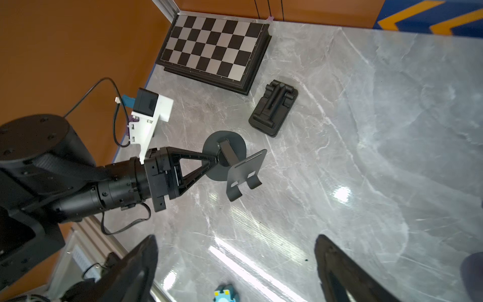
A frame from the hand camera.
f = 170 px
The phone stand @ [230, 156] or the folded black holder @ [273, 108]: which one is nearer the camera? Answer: the phone stand
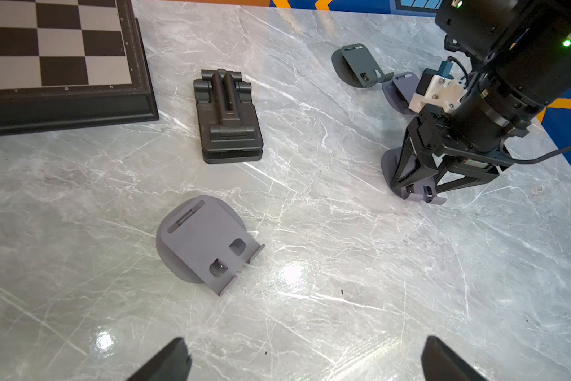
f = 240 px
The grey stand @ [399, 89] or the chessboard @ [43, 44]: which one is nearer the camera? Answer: the chessboard
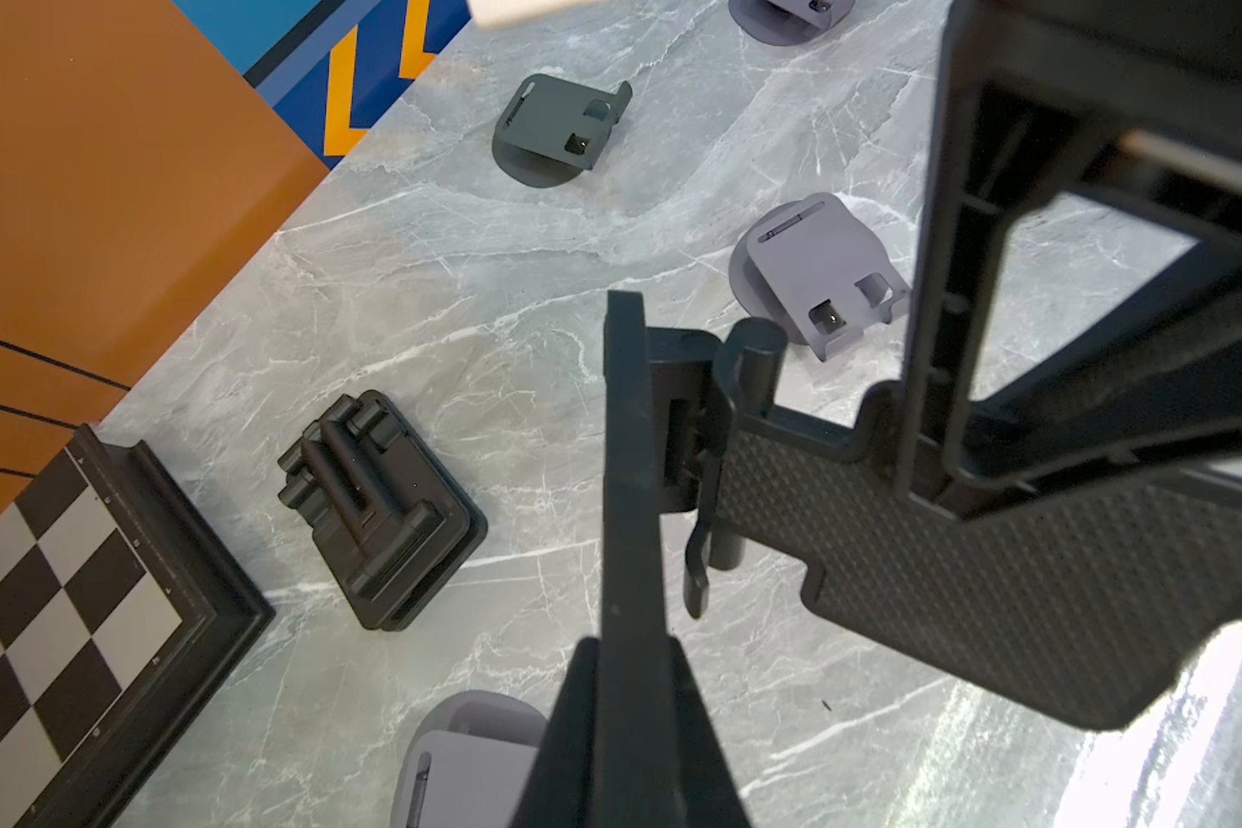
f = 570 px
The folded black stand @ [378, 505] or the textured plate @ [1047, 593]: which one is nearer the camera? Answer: the textured plate
